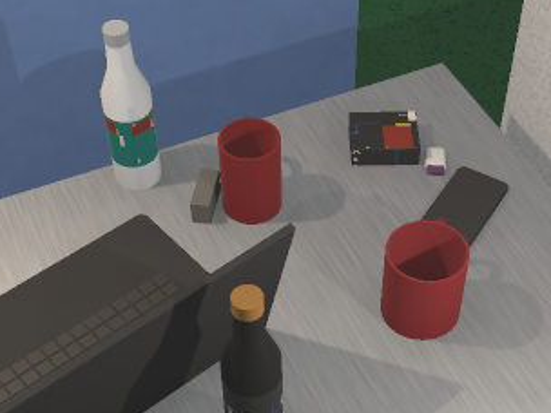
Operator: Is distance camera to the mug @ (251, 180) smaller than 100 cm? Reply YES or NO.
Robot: NO
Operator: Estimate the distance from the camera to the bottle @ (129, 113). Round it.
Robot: About 131 cm from the camera.
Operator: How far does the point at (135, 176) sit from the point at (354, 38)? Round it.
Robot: Approximately 62 cm.
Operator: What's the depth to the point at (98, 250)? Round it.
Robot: I'd say 132 cm.
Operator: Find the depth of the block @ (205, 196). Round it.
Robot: Maybe 135 cm.
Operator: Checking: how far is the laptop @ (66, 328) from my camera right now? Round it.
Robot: Maybe 124 cm.
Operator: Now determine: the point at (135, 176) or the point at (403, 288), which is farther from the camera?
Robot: The point at (135, 176), by depth.
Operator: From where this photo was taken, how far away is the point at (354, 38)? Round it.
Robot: 186 cm from the camera.
